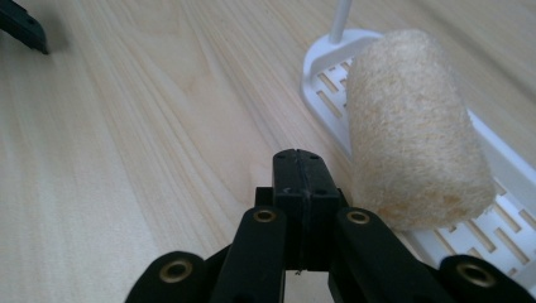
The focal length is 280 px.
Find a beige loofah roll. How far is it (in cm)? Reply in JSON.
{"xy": [421, 182], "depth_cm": 9.9}
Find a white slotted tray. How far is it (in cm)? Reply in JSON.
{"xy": [496, 236], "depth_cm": 13.1}
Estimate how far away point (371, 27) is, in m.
0.195
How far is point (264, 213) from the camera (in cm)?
7.2
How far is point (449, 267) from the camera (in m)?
0.054
